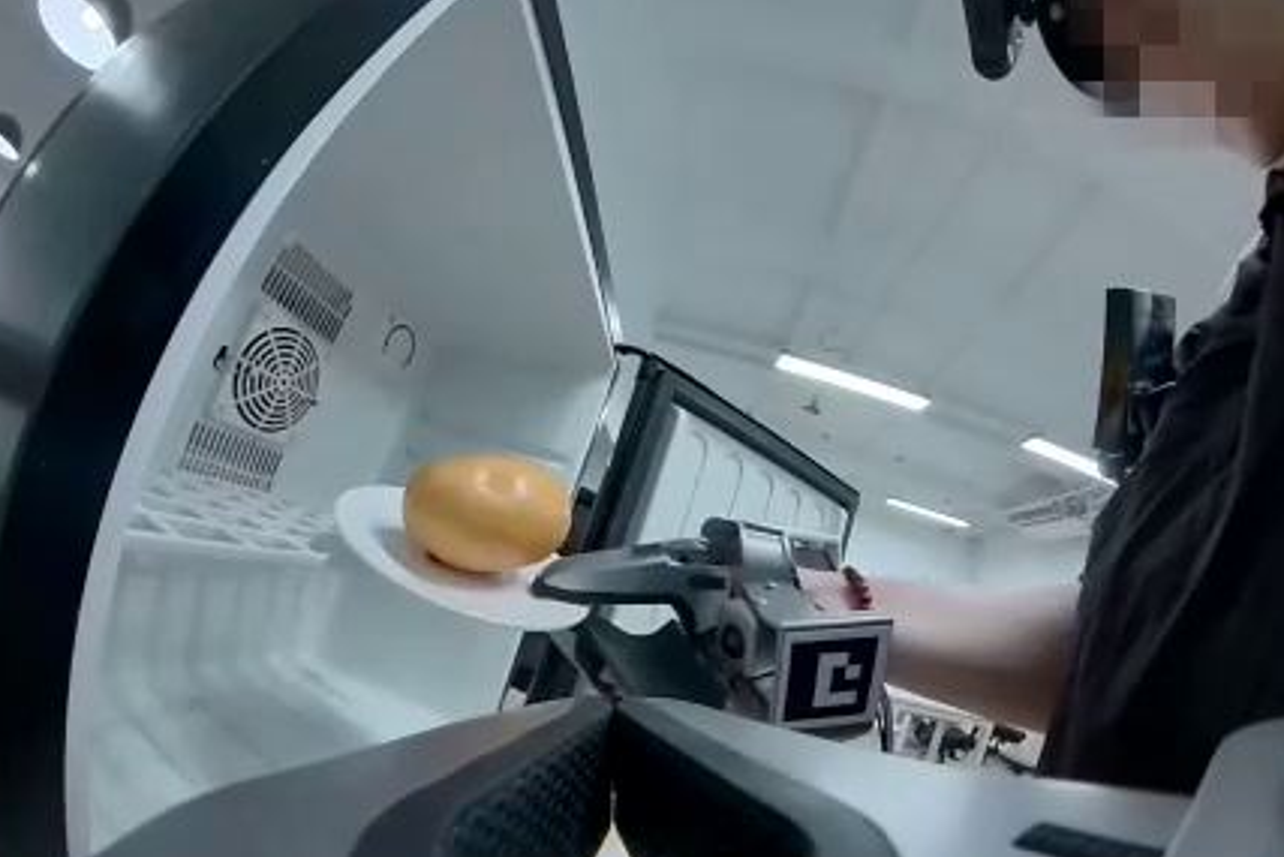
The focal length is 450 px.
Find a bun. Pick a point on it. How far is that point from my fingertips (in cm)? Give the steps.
Where the fingertips would meet: pixel (636, 678), depth ~ 11.0 cm
Bun: pixel (485, 509), depth ~ 22.6 cm
Ahead = object depth - fingertip depth = 22.6 - 11.0 = 11.6 cm
Right of the fingertips ~ -6.9 cm
Down from the fingertips ~ -3.3 cm
Distance = sqrt(ahead**2 + right**2 + down**2) = sqrt(11.6**2 + (-6.9)**2 + (-3.3)**2) = 13.9 cm
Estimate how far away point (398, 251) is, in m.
0.321
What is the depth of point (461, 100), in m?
0.181
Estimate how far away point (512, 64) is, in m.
0.161
